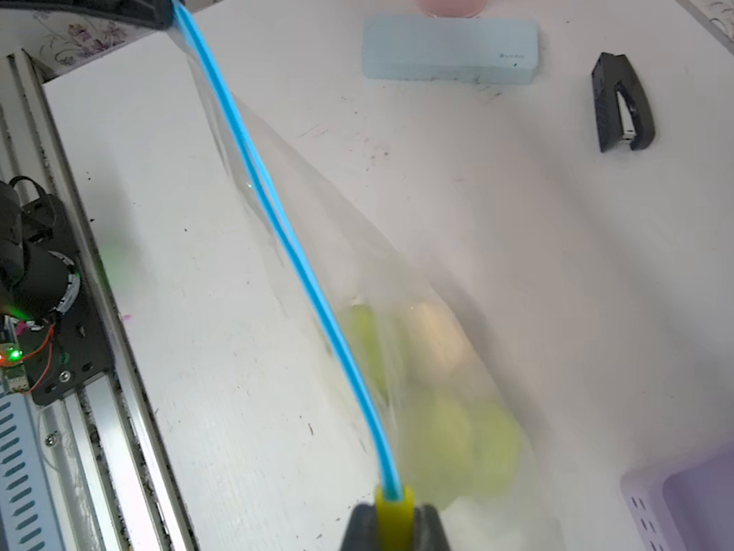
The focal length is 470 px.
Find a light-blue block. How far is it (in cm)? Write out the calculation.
Pixel: (415, 47)
Opposite edges: (363, 45), (538, 52)
Apparent size = sqrt((538 - 363)^2 + (52 - 45)^2) = 175 px
Real size: about 19.5 cm
Distance = focal length * real size / apparent size = 470 * 19.5 / 175 = 52.4 cm
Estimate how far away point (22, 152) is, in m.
0.522
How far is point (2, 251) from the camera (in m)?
0.357
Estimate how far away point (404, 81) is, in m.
0.538
